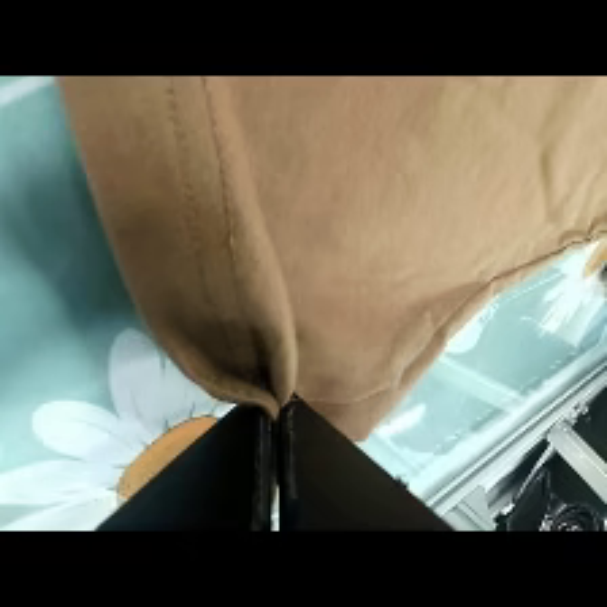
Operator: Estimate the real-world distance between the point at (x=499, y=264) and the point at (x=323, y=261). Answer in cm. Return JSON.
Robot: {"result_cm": 12}
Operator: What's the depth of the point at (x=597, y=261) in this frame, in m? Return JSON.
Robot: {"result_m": 0.39}
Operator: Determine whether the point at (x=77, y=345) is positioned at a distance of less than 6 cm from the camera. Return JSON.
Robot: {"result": false}
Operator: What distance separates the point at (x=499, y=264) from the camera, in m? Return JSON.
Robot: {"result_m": 0.28}
